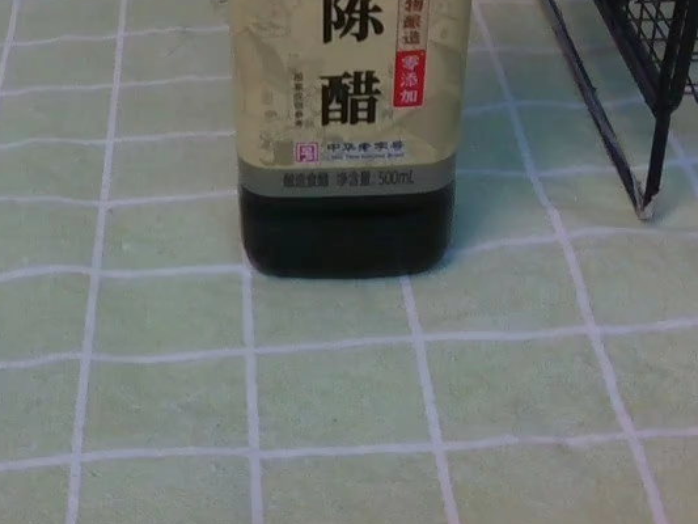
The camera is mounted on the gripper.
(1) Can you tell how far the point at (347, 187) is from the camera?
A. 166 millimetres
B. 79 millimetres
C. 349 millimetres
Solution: C. 349 millimetres
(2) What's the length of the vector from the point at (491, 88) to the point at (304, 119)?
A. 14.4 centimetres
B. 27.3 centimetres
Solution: A. 14.4 centimetres
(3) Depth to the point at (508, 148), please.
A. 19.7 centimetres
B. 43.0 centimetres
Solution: B. 43.0 centimetres
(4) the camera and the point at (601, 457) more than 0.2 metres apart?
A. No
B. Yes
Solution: B. Yes
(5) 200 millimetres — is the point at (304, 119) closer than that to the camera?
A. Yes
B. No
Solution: B. No
